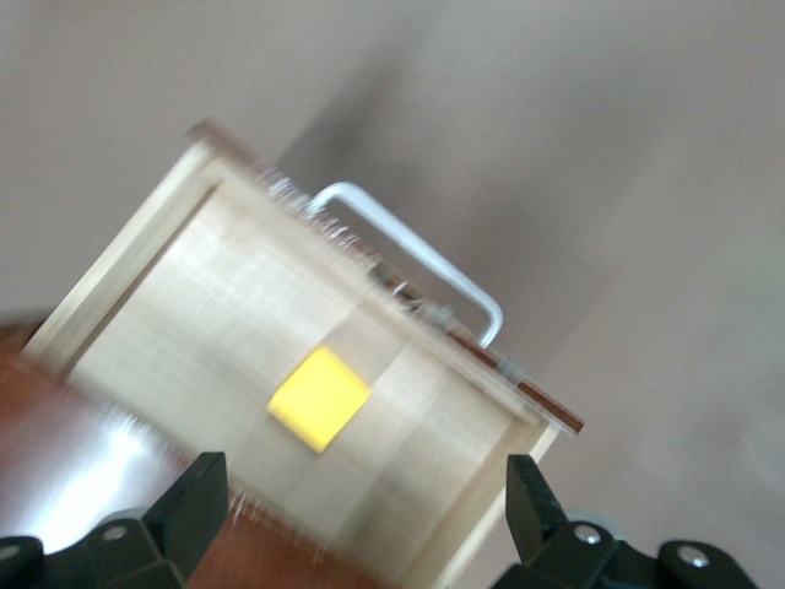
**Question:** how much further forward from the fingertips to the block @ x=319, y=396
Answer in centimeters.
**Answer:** I'd say 15.7 cm.

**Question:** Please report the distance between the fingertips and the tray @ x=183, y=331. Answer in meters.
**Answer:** The tray @ x=183, y=331 is 0.215 m away.

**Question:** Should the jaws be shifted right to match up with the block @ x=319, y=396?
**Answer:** No.

